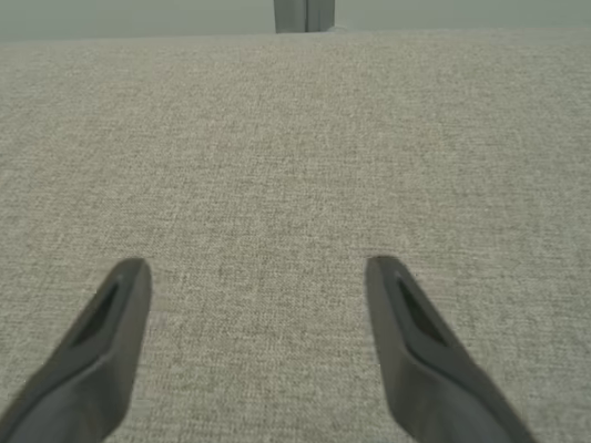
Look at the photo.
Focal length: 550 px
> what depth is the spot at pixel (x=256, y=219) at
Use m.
0.185 m
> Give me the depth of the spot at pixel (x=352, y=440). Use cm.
13.1 cm
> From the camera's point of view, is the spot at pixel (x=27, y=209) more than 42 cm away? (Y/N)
N
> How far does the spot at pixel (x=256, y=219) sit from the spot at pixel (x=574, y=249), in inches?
3.9 in
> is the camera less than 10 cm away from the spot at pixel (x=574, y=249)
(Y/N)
N
